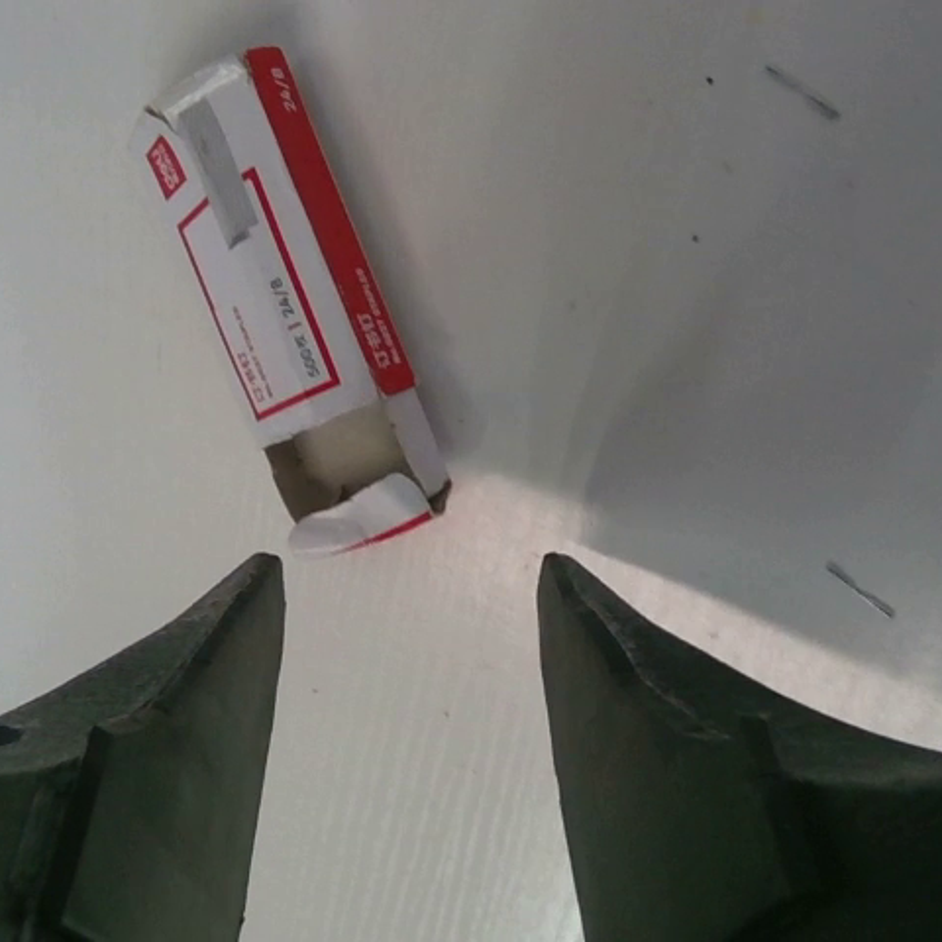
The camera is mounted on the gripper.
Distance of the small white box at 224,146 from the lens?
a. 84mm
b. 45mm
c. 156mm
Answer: c.
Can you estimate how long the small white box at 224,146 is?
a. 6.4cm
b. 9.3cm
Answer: b.
